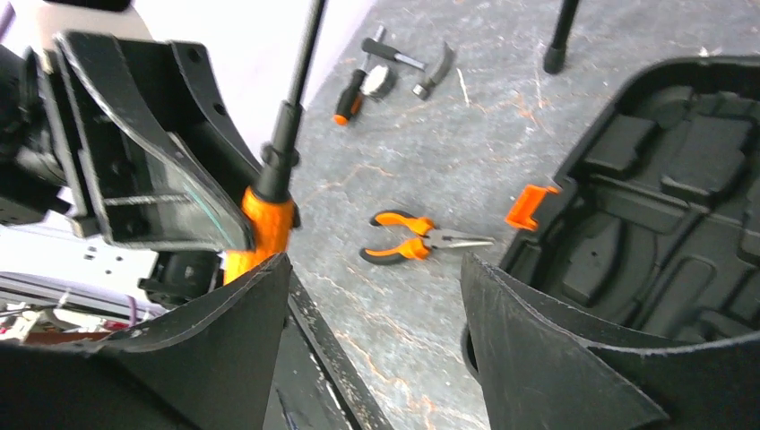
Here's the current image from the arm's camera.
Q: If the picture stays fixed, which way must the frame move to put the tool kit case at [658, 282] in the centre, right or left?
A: Right
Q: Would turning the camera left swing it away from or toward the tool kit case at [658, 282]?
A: Away from
